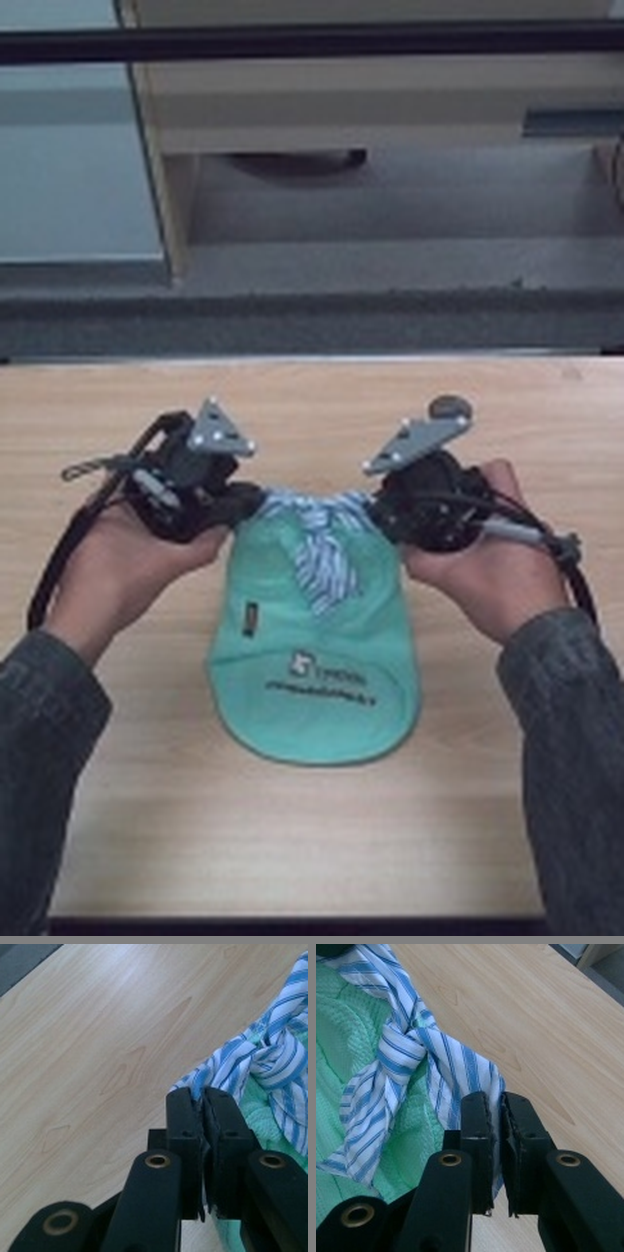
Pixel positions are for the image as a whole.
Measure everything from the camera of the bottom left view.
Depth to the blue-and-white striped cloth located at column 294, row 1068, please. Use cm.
Approximately 10.6 cm.
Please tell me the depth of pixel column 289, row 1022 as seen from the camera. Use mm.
It's roughly 119 mm from the lens.
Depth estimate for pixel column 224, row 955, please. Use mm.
Maybe 309 mm.
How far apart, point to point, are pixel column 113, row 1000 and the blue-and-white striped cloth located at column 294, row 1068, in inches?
Around 9.4 in, point to point.
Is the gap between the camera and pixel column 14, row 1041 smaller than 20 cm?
No.
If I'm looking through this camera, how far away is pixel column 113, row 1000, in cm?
Close to 30.9 cm.
